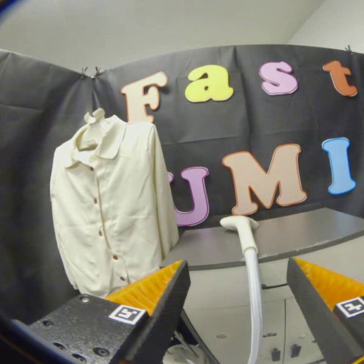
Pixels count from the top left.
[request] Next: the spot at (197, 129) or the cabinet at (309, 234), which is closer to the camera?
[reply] the cabinet at (309, 234)
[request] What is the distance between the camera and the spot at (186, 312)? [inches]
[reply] approx. 15.6in
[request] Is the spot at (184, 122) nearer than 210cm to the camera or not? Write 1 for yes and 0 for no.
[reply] 1
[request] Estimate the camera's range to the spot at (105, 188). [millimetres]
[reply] approx. 523mm
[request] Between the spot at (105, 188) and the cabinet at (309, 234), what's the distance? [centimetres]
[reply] approx. 53.8cm
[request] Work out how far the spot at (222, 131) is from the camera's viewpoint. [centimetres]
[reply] approx. 84.0cm
